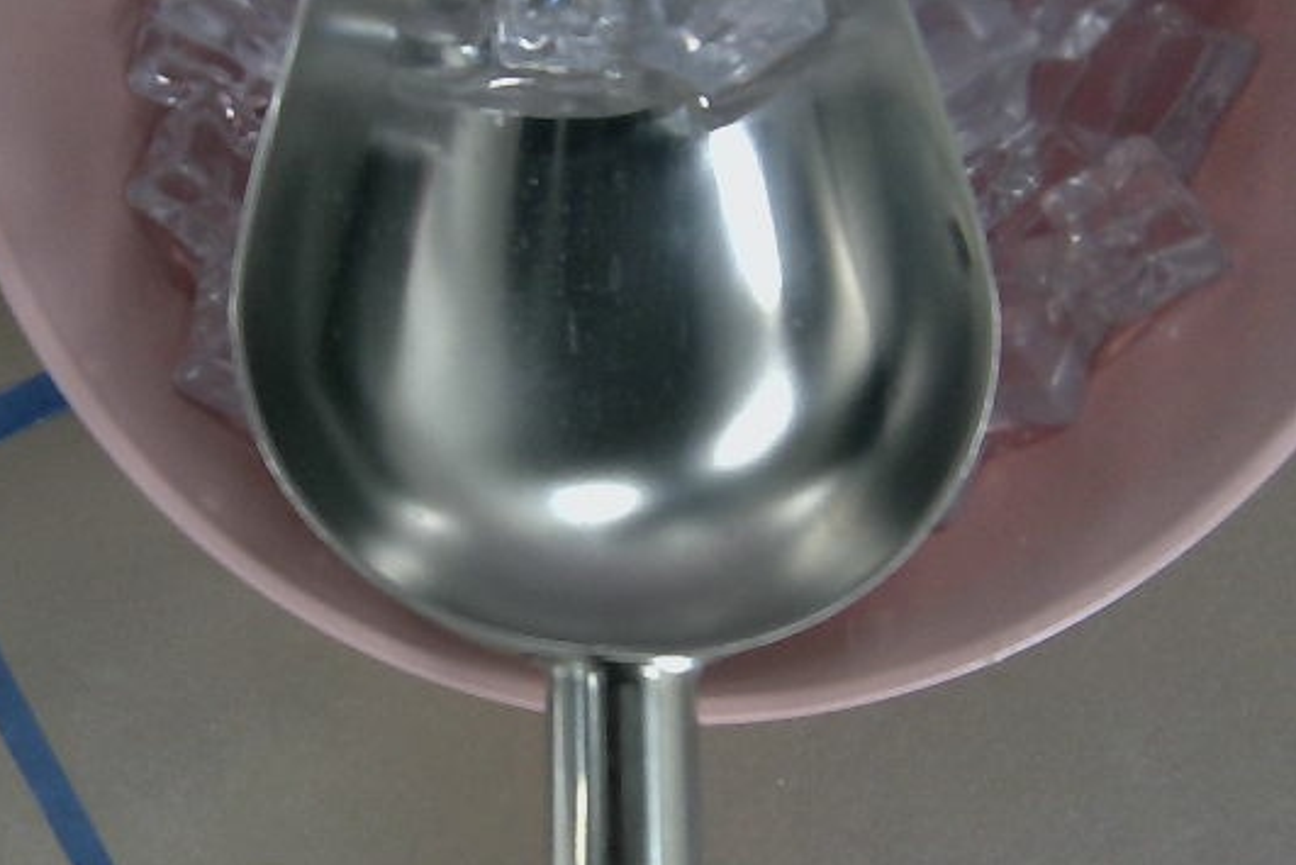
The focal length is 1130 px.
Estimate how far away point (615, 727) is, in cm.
12.8
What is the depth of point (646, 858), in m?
0.124
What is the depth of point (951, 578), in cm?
16.8
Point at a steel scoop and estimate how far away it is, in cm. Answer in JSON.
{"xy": [617, 342], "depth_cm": 15.3}
